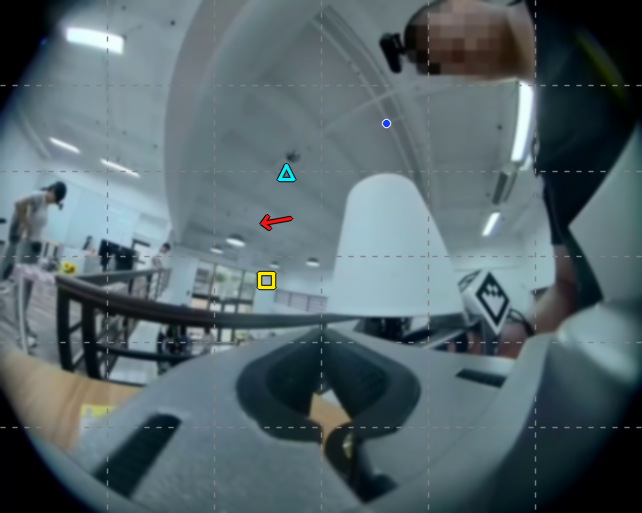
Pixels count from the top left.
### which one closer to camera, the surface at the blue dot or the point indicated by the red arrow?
The surface at the blue dot is in front.

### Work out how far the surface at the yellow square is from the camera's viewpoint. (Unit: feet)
Somewhere near 25.0 feet.

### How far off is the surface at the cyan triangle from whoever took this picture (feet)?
Its depth is about 10.6 feet.

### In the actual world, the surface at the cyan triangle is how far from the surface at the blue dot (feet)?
Best guess: 7.7 feet.

